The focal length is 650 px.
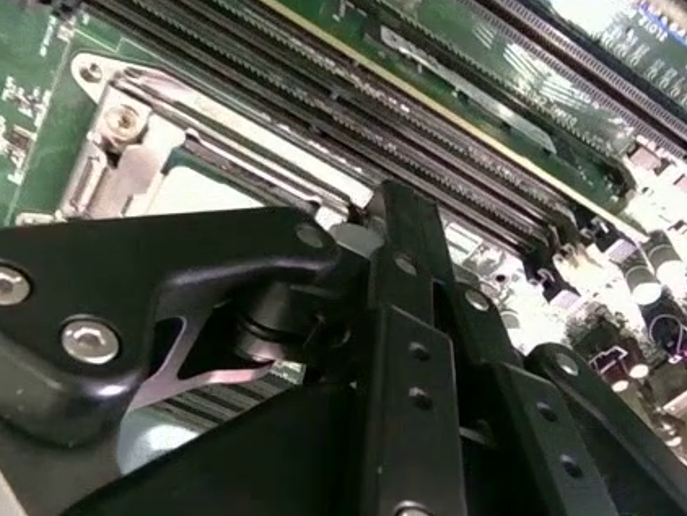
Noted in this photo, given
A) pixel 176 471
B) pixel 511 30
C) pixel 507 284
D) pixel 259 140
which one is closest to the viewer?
pixel 176 471

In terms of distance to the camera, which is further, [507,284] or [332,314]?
[507,284]

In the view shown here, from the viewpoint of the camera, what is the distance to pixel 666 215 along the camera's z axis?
17.7cm

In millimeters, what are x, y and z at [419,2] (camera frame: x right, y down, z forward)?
(17, -58, 146)

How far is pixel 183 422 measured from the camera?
0.792ft

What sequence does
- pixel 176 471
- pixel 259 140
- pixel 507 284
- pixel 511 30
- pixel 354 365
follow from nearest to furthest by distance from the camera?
pixel 176 471
pixel 354 365
pixel 511 30
pixel 259 140
pixel 507 284

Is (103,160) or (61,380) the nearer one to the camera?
(61,380)

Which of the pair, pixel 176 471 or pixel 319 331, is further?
pixel 319 331

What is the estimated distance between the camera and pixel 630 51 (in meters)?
0.149

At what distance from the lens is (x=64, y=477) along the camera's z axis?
67 millimetres

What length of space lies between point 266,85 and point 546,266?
0.087 m

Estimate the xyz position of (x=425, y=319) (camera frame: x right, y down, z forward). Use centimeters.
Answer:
(1.3, 1.0, 10.2)

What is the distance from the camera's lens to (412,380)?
8.4 centimetres

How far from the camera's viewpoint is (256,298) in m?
0.105

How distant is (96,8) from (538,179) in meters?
0.113

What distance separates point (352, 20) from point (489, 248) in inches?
3.25

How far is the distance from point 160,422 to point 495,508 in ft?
0.619

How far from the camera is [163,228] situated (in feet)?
0.312

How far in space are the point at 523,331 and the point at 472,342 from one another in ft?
0.337

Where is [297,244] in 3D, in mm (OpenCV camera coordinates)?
(-8, -2, 108)

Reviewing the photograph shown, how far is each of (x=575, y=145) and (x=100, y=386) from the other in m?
0.129

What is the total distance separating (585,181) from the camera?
14.5 centimetres

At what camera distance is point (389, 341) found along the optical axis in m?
0.089
